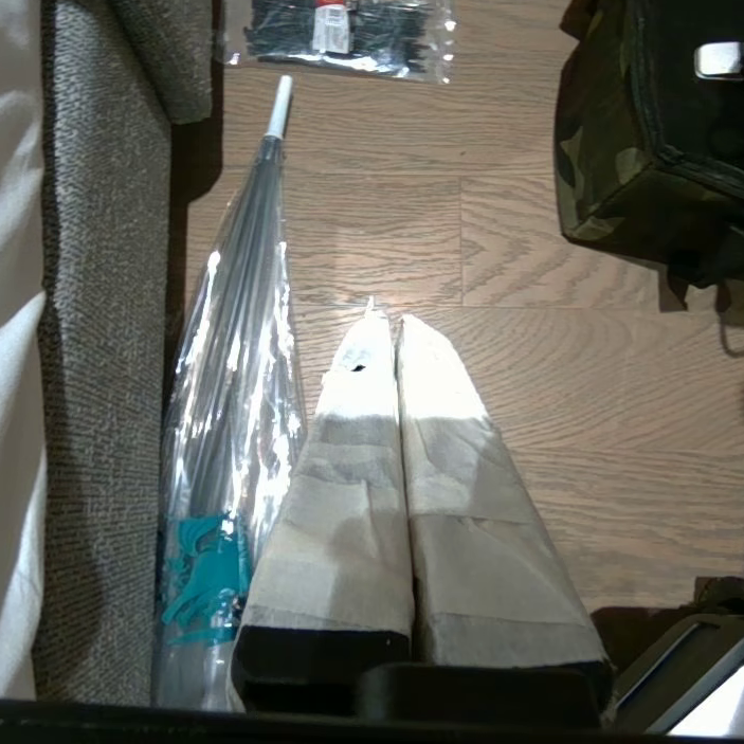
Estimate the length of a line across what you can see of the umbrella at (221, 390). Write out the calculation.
True size ≈ 10.8 cm
Endpoints: (175, 385), (300, 400)
Apparent size = √((300 - 175)² + (400 - 385)²) = 126 px
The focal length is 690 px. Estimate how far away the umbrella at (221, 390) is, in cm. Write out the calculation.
Depth = focal length · true size / apparent size = 690 · 10.8 / 126 = 59.1 cm
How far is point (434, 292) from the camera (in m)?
0.65
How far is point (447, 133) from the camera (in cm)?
67.2
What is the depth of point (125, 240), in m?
0.43
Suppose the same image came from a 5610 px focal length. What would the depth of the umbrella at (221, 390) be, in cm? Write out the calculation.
Depth = focal length · true size / apparent size = 5610 · 10.8 / 126 = 480.9 cm
